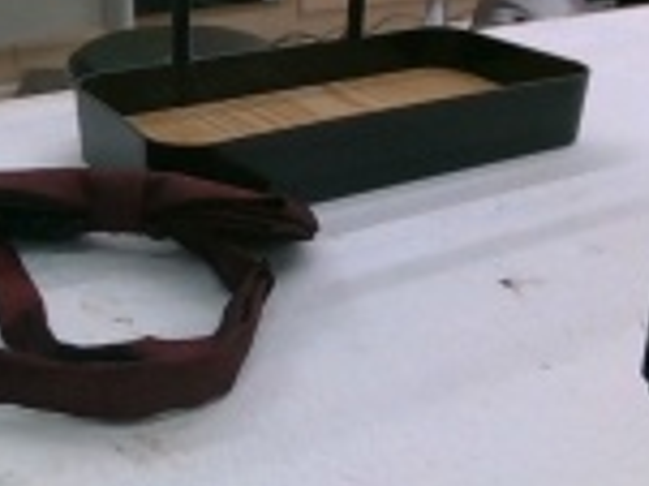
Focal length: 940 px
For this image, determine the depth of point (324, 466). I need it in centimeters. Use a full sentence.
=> Point (324, 466) is at a depth of 21.0 cm.
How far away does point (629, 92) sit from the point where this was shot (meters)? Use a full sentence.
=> Seen from the camera, point (629, 92) lies at a depth of 0.478 m.
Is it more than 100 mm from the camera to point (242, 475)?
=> yep
